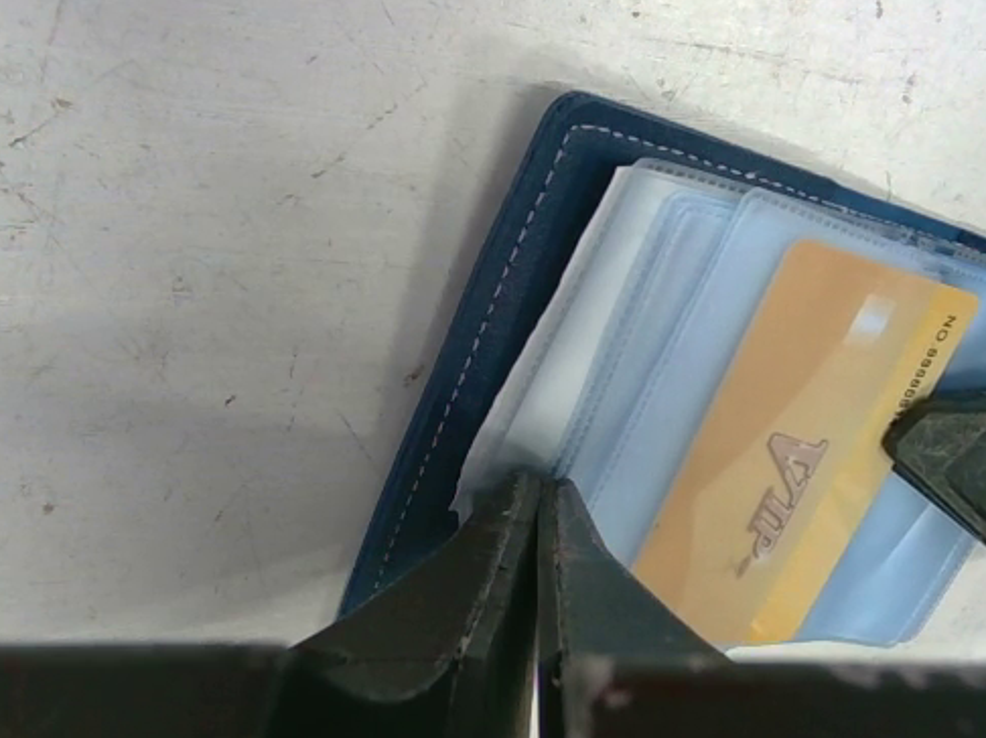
[INFO] lateral move to align with the wallet: 0.009 m right
[INFO] remaining stroke from the fingertips to the wallet: 0.024 m
